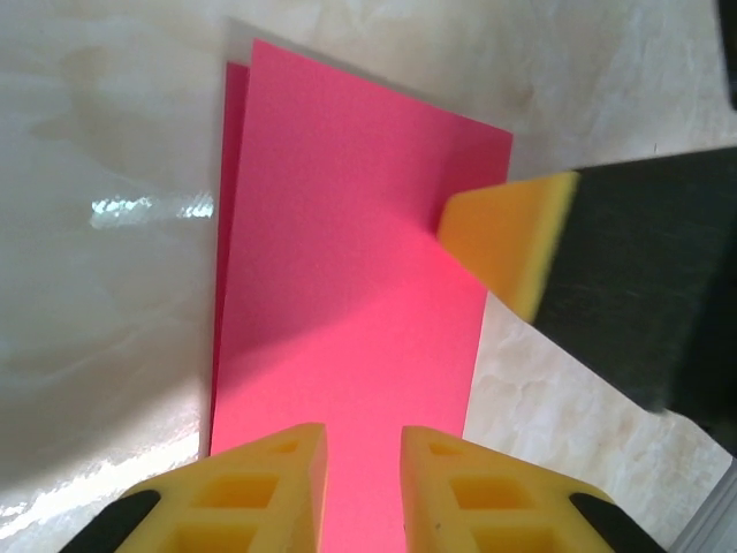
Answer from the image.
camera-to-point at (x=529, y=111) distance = 16.1 centimeters.
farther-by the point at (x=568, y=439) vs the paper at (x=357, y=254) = 10.2 centimeters.
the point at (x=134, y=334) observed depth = 9.5 centimeters.
